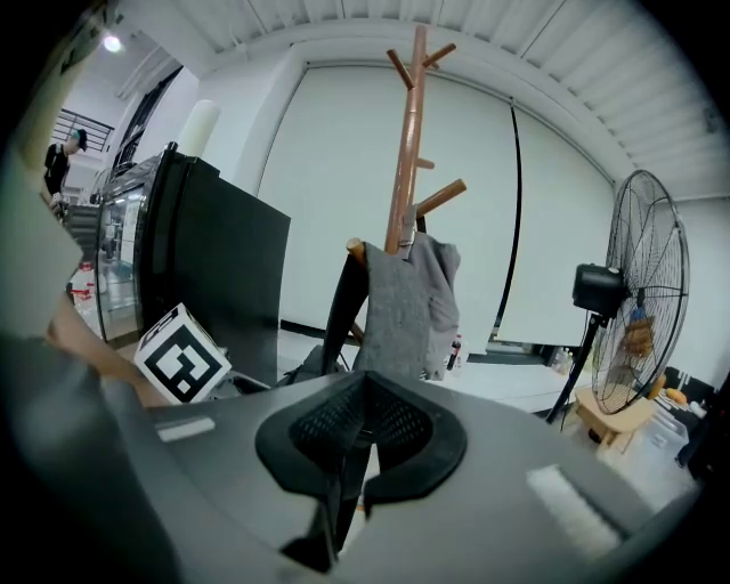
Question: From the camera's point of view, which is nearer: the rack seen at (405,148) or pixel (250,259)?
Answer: The rack seen at (405,148).

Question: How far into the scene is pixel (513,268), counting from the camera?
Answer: Approximately 93.8 cm.

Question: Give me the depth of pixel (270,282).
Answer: Approximately 45.1 cm.

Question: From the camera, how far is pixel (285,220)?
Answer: Approximately 46.0 cm.

